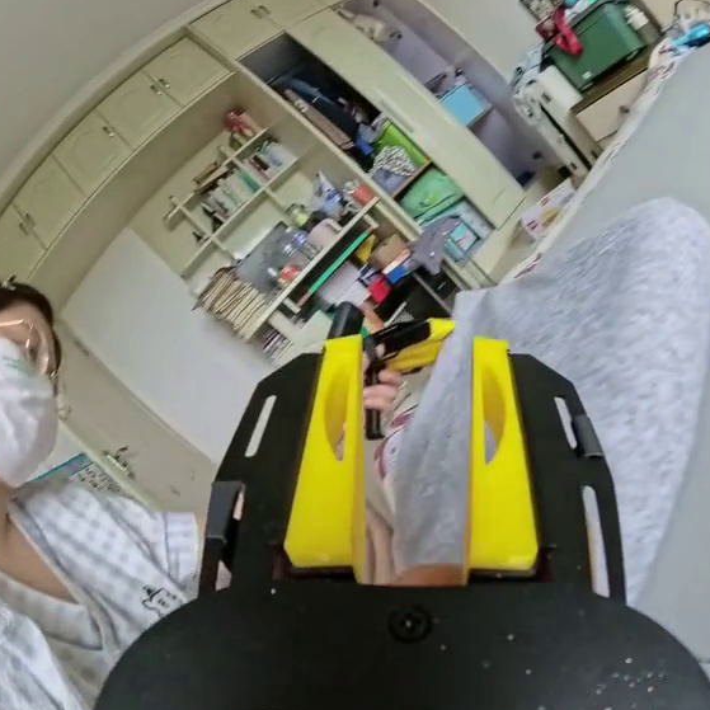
### Looking at this photo, would you say the point at (142, 355) is nearer to the camera than the point at (294, 236)?
no

### Has the point at (103, 325) got more than 2 metres of space between it and the camera?
yes

### Checking: how far is the point at (418, 98) from my camera right now?
2.29 metres

### The point at (418, 98) to the point at (294, 236), how far?
1.44 metres

### Guess how far the point at (399, 109) is from the lens.
2.29 metres

### How far into the scene is the point at (508, 141), counting from the camera?
2.55 metres

### Depth of the point at (413, 174) from the viewer?
2.43 metres

